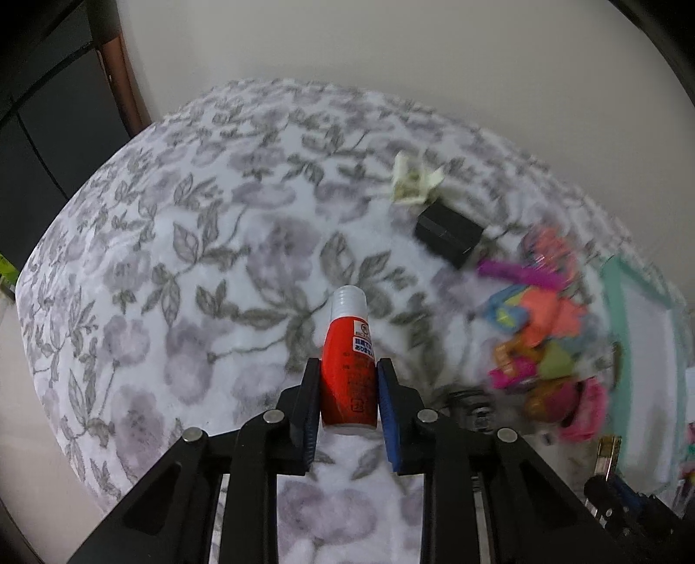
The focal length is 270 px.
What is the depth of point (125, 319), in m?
0.179
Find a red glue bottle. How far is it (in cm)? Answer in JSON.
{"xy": [348, 371], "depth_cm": 10.3}
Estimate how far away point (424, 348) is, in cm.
18.1
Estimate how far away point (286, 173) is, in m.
0.259
